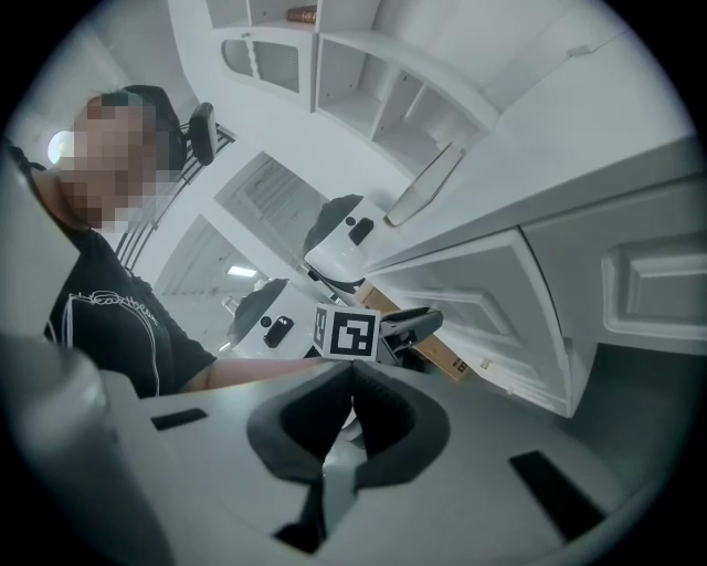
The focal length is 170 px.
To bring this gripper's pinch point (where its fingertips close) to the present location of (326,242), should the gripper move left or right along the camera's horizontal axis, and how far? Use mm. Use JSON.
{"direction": "left", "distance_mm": 132}

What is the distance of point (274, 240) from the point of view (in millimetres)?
3366

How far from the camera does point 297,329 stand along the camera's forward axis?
2.552 ft

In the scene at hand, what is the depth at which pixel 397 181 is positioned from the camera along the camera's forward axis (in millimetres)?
832

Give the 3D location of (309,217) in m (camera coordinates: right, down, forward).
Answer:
(-1.115, -1.653, 3.980)

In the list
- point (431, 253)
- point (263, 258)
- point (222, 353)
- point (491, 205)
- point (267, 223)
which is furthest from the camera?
point (222, 353)

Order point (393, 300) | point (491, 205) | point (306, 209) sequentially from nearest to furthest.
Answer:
point (491, 205), point (393, 300), point (306, 209)

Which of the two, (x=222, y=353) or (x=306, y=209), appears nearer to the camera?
(x=306, y=209)

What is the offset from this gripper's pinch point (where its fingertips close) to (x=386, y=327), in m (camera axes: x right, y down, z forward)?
(0.052, 0.011, 0.124)

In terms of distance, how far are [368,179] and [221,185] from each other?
1.57 meters

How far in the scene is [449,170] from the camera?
0.928 ft

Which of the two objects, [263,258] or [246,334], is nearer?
[246,334]

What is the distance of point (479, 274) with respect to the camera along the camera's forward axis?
0.423ft

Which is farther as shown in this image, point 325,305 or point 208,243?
point 208,243

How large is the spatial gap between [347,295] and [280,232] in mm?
3268

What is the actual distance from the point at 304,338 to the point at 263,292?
31.3 centimetres

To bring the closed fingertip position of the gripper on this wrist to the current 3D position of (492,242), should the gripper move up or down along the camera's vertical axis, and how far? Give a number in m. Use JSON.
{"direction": "up", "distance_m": 0.081}

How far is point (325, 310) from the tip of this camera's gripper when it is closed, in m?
0.10

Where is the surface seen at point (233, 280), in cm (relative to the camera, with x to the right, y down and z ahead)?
(-249.7, -5.5, 303.6)

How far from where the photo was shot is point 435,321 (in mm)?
253

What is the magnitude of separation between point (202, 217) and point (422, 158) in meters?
2.04

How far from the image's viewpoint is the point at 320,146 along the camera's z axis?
0.93 metres

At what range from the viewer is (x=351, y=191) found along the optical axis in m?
1.19

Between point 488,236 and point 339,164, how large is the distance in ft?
3.91

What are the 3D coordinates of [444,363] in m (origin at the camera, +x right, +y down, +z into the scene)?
(0.401, 0.356, 0.649)

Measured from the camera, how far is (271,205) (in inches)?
102.16

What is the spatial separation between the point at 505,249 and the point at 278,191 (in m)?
3.20
